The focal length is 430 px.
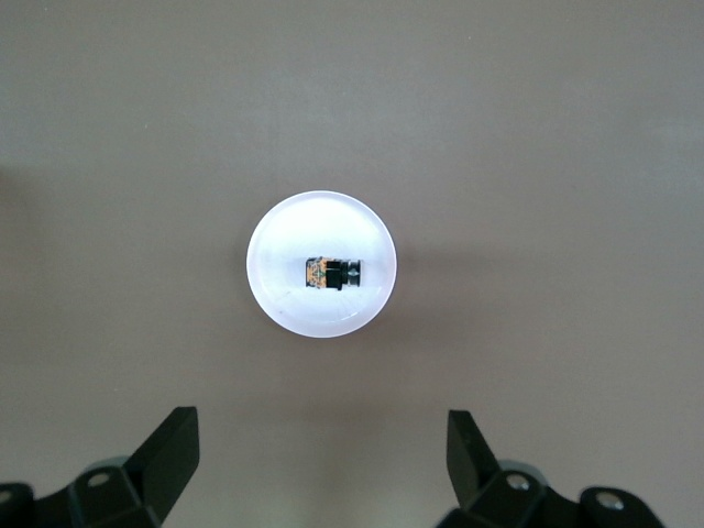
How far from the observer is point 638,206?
1.772 ft

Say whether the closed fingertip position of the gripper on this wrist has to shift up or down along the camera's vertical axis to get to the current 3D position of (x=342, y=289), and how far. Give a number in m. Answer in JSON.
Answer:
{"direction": "up", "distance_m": 0.029}

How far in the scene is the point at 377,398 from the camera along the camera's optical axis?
23.01 inches

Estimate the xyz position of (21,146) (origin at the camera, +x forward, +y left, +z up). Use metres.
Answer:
(0.510, 0.403, 0.144)

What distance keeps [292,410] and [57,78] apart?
0.504m

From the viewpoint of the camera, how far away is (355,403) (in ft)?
1.919

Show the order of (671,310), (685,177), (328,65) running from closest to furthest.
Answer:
(328,65)
(685,177)
(671,310)

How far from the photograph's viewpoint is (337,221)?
532 millimetres

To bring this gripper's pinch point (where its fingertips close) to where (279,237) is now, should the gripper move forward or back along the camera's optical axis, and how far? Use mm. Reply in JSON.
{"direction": "forward", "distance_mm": 370}

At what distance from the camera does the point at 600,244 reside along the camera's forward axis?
549mm

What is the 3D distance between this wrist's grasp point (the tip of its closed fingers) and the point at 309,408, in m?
0.446

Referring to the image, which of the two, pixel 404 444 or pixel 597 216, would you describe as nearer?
pixel 597 216

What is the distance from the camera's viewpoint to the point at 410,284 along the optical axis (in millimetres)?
554

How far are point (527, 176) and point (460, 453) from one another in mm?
471

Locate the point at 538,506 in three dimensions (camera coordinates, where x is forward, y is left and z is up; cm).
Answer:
(9.7, -4.2, -5.5)

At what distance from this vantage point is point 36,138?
0.508m

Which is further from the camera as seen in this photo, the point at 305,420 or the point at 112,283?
the point at 305,420

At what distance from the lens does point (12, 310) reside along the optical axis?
0.549 meters

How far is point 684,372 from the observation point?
1.924 ft

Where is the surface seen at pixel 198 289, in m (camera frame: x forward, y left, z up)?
(0.549, 0.202, -0.031)

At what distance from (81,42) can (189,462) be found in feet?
1.784

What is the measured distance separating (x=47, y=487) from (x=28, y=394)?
0.144 meters

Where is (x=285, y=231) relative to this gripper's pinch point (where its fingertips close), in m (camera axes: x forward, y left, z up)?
(0.369, 0.076, 0.103)

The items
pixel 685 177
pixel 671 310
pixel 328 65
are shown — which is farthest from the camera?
pixel 671 310

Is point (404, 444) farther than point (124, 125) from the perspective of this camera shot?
Yes

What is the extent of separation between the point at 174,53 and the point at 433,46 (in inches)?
11.99

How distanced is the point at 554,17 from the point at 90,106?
0.559 meters
